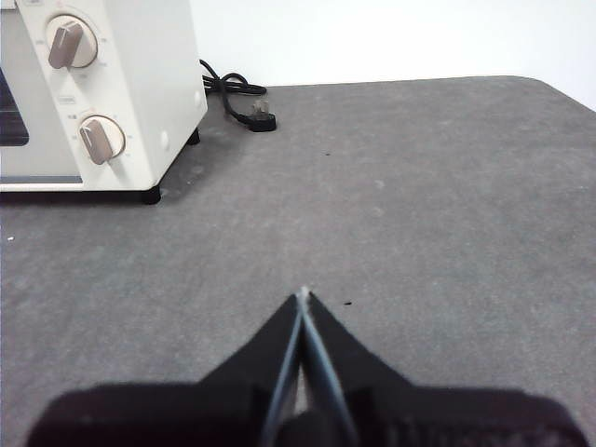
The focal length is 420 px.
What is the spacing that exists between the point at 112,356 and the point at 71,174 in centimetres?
18.9

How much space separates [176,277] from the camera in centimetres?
32.1

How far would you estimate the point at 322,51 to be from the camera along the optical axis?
71.1 cm

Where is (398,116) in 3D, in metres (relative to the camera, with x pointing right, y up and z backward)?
(0.130, 0.148, -0.589)

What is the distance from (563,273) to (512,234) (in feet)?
0.17

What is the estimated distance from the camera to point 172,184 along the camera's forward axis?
0.44 metres

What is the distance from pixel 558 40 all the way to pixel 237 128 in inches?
22.18

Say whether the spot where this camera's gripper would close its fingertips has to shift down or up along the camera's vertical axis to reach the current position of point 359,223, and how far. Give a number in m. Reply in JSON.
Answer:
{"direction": "up", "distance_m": 0.025}

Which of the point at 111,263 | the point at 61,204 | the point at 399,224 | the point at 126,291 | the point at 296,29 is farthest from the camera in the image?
the point at 296,29

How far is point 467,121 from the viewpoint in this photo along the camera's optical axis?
1.860 ft

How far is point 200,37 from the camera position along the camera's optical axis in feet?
2.27

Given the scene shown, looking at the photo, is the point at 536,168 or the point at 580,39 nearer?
the point at 536,168

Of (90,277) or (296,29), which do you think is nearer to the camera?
(90,277)

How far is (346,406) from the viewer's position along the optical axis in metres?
0.07

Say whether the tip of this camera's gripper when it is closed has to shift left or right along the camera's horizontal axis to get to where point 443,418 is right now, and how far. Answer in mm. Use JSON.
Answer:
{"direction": "right", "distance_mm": 18}

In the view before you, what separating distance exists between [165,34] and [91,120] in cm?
12.3

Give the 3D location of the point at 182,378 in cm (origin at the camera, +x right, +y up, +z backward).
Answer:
(-7.2, -9.2, -24.7)

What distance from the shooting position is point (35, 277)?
32.4cm

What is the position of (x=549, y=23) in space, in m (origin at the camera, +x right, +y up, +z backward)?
(0.402, 0.327, -0.691)

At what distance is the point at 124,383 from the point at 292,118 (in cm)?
43.6

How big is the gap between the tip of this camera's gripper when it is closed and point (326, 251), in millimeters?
210

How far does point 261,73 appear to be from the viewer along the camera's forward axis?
72.6 centimetres

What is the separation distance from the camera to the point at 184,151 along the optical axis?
51.3 cm

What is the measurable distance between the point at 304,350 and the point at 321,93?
626mm

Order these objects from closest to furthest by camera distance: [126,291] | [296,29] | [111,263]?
[126,291] < [111,263] < [296,29]

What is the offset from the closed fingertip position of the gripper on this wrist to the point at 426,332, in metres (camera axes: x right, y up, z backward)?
(0.078, -0.045, -0.137)

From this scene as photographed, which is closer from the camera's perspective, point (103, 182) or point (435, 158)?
point (103, 182)
